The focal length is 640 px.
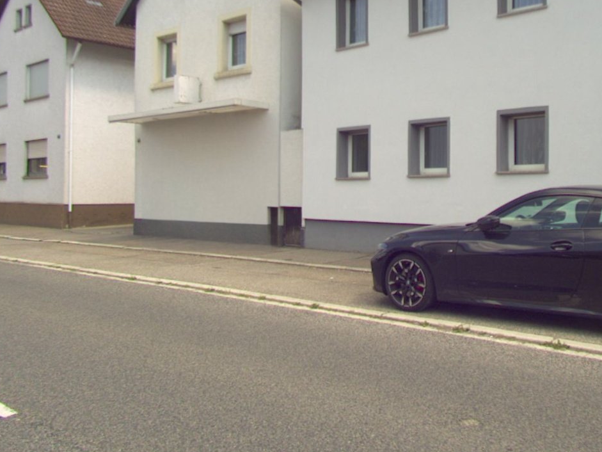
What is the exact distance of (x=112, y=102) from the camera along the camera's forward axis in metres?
23.1

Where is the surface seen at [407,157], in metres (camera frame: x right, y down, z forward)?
(1.99, -1.24, 11.70)

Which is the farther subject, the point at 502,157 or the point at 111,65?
the point at 111,65

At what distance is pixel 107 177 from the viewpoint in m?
23.2

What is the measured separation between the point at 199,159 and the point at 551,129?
947 cm

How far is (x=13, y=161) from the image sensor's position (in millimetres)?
25238

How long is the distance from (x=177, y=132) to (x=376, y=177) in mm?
6891

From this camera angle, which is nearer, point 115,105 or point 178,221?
point 178,221

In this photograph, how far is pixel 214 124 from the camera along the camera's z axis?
52.6 feet

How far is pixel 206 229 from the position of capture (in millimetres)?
16210

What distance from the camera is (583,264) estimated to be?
18.6ft

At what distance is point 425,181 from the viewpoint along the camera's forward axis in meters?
11.4

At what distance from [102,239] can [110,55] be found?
7173 mm

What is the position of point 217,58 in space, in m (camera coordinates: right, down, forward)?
(-2.04, -4.04, 15.87)

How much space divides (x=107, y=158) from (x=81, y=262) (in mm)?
10120

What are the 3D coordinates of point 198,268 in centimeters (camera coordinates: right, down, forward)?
(-187, 75, 1223)

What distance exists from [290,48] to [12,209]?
15273mm

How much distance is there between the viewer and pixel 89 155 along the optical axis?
74.5 ft

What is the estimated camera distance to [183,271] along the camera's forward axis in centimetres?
1179

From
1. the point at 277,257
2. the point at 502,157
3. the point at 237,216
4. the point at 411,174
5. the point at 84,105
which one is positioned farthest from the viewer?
the point at 84,105

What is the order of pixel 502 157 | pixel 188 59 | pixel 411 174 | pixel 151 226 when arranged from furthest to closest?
pixel 151 226 → pixel 188 59 → pixel 411 174 → pixel 502 157

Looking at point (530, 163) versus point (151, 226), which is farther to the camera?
point (151, 226)

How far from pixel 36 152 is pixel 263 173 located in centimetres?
1275
